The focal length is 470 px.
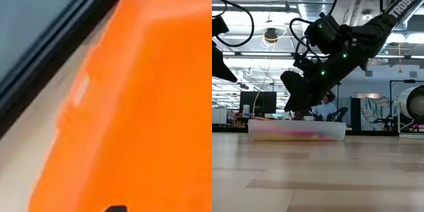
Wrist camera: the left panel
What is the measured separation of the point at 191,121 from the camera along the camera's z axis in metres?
0.31

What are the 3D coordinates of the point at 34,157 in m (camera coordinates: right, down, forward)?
(-0.054, 0.040, 0.358)

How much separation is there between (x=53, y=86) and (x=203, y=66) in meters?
0.14

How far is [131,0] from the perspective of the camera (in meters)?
0.38

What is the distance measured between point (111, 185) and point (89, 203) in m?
0.02

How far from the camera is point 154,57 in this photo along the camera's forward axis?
0.36m

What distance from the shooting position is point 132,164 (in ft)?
1.00

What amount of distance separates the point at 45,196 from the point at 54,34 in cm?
18.4

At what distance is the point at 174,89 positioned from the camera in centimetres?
33.2

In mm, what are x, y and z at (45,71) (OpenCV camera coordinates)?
(-50, -28, 410)

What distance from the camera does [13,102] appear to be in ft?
1.31

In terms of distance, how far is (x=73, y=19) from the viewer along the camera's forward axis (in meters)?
0.43

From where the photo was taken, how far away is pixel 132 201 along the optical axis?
288 millimetres

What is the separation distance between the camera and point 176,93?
1.076ft

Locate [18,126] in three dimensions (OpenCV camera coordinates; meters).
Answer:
(-0.071, 0.018, 0.391)
